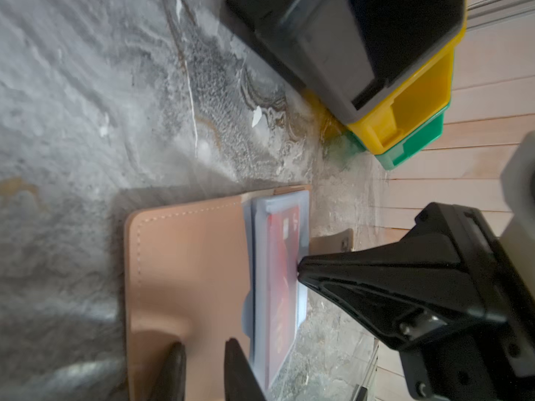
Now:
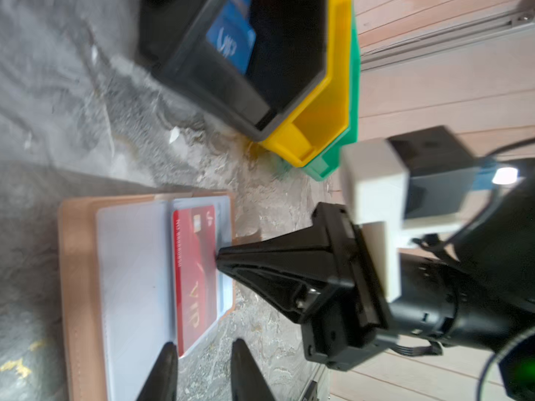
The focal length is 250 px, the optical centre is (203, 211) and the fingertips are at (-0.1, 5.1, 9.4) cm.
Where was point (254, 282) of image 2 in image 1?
[343, 298]
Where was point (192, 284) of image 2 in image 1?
[278, 303]
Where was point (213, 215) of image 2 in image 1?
[298, 218]
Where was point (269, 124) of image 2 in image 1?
[369, 101]
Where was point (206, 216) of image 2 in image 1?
[292, 219]
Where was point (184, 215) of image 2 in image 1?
[276, 220]
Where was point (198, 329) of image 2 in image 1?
[281, 354]
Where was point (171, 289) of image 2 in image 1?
[253, 309]
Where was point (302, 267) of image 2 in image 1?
[424, 289]
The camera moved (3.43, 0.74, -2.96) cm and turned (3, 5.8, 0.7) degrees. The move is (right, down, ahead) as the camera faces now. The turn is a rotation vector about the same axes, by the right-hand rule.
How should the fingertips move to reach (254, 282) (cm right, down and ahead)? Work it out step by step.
Match in image 1: (343, 298)
Lens distortion: small
Corrected for the turn = (343, 298) rotated by (-3, -5.8, -0.7) degrees = (315, 307)
Disparity in x = 315 − 254 = 61 px
Pixels from centre = 315 − 203 = 112 px
Depth = (focal length × move right − pixels from centre × move ahead) / disparity = (250 × 3.43 − 112 × (-2.96)) / 61 = (857.5 − (-331.52)) / 61 = 1189.02 / 61 = 19.5 cm
Right of the camera ≈ 4.0 cm
Down from the camera ≈ 5.2 cm
Offset = (right, down, depth) − fingertips = (4.0, 5.2, 19.5) − (-0.1, 5.1, 9.4) = (4.1, 0.1, 10.1) cm
Between the fingers? no
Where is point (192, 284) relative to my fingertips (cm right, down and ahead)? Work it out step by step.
Match in image 1: (278, 303)
Lens distortion: small
Corrected for the turn = (278, 303) rotated by (-3, -5.8, -0.7) degrees = (254, 315)
Disparity in x = 254 − 192 = 62 px
Pixels from centre = 254 − 203 = 51 px
Depth = (focal length × move right − pixels from centre × move ahead) / disparity = (250 × 3.43 − 51 × (-2.96)) / 62 = (857.5 − (-150.96)) / 62 = 1008.46 / 62 = 16.3 cm
Right of the camera ≈ -0.7 cm
Down from the camera ≈ 4.4 cm
Offset = (right, down, depth) − fingertips = (-0.7, 4.4, 16.3) − (-0.1, 5.1, 9.4) = (-0.6, -0.7, 6.9) cm
Between the fingers? no
